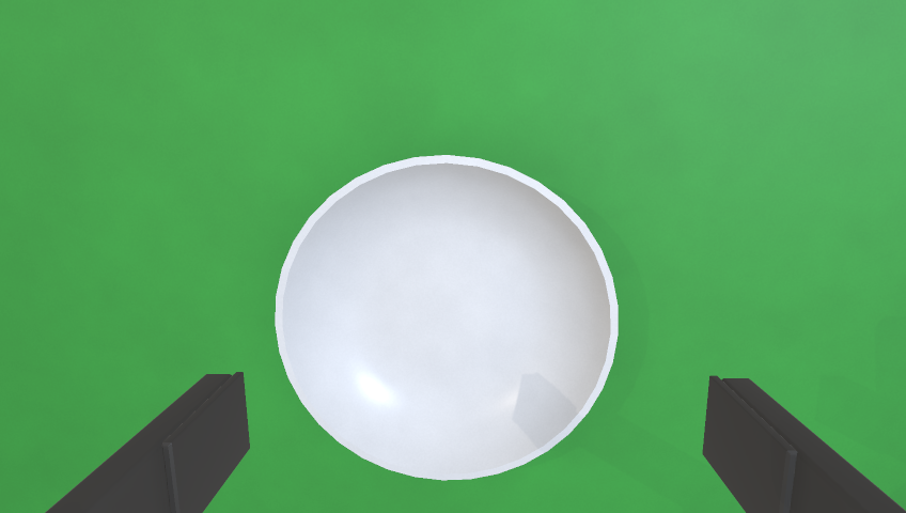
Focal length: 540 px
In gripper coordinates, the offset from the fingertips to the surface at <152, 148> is 0.137 meters left, 0.059 meters up and 0.117 meters forward.
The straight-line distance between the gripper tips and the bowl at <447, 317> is 0.116 meters.
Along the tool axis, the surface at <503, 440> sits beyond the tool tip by 0.102 meters.
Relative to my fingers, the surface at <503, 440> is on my right.
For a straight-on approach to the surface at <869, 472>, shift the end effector 0.185 meters right and 0.090 meters down.
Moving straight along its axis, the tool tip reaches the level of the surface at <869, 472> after 0.120 meters.
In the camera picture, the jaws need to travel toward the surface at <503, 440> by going down.
